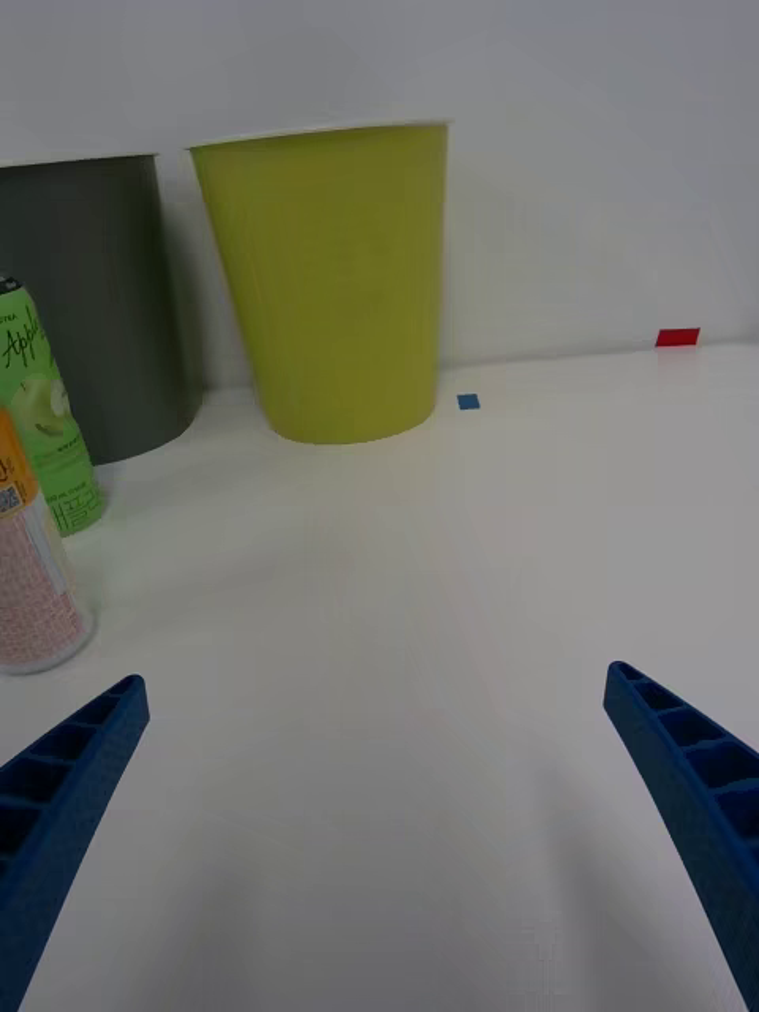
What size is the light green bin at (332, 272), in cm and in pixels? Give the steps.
Actual size ≈ 22.7 cm
Edge pixels: (318, 131), (351, 441)
Apparent size = √((351 - 318)² + (441 - 131)²) = 312 px
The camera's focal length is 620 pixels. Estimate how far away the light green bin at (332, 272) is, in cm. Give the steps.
Distance from the camera = focal length × actual size / apparent size = 620 × 22.7 / 312 = 45.1 cm
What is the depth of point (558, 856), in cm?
21.4
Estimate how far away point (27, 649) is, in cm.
30.5
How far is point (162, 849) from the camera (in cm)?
22.8
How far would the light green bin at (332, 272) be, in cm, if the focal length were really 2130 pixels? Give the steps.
Distance from the camera = focal length × actual size / apparent size = 2130 × 22.7 / 312 = 155.0 cm
